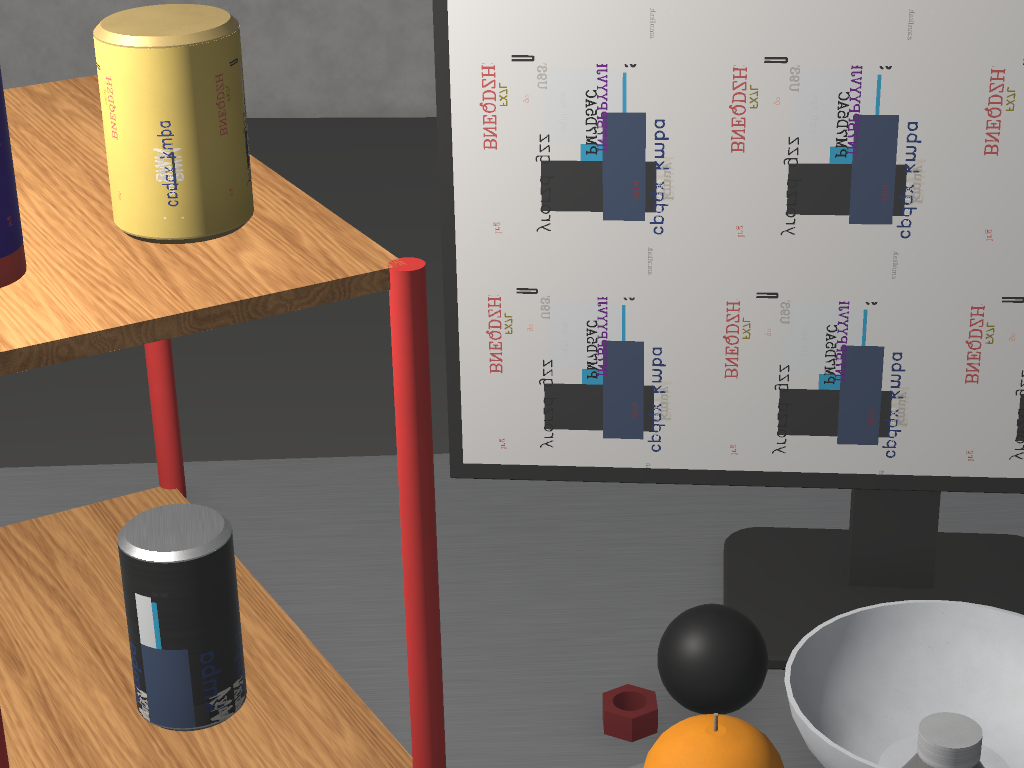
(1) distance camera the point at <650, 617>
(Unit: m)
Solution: 1.31
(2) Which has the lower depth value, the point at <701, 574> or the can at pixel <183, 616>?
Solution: can at pixel <183, 616>
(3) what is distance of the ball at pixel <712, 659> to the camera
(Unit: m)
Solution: 1.17
